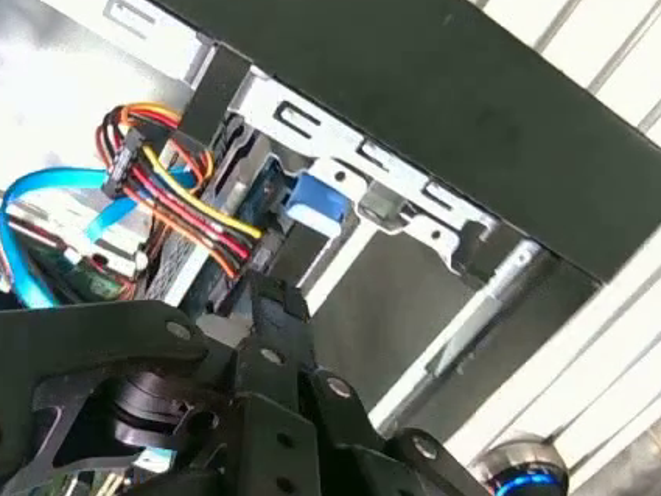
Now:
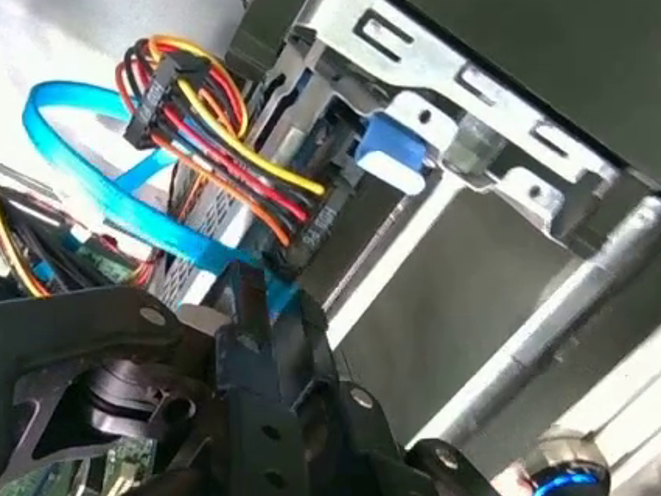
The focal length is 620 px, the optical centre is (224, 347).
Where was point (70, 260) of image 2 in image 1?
[63, 279]
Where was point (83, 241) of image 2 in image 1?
[75, 263]
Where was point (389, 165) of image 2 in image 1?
[313, 215]
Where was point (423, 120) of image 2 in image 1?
[339, 179]
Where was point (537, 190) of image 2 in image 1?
[437, 233]
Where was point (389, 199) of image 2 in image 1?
[317, 241]
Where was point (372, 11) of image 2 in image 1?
[287, 102]
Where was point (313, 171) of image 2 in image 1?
[254, 218]
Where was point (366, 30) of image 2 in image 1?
[283, 115]
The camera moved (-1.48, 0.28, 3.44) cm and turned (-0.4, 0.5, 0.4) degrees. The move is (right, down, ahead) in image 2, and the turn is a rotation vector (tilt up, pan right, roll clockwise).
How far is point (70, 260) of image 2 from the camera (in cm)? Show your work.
Match in image 1: (63, 279)
Lens distortion: small
With the camera's turn undone = (63, 279) rotated by (0.4, -0.5, -0.4) degrees = (57, 276)
Disparity in y = 276 - 260 = 16 px
Pixels from centre = 276 - 347 = -71 px
Depth = (focal length · move down - pixels from centre · move ahead) / disparity = (620 · 0.28 - (-71) · 3.44) / 16 = (173.6 - (-244.24)) / 16 = 417.84 / 16 = 26.1 cm
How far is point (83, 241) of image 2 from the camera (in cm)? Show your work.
Match in image 1: (75, 263)
Lens distortion: small
With the camera's turn undone = (75, 263) rotated by (0.4, -0.5, -0.4) degrees = (69, 259)
Disparity in y = 259 - 241 = 18 px
Pixels from centre = 259 - 347 = -88 px
Depth = (focal length · move down - pixels from centre · move ahead) / disparity = (620 · 0.28 - (-88) · 3.44) / 18 = (173.6 - (-302.72)) / 18 = 476.32 / 18 = 26.5 cm
